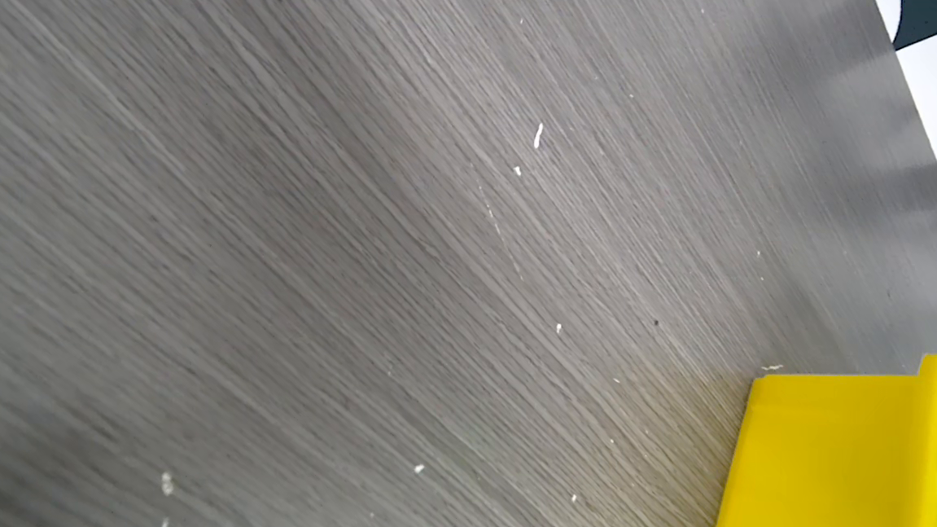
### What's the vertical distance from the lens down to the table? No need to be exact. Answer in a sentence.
The camera is 14 centimetres above the table.

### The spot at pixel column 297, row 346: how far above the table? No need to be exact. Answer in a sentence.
Measured up from the table, the spot at pixel column 297, row 346 is at 0 centimetres.

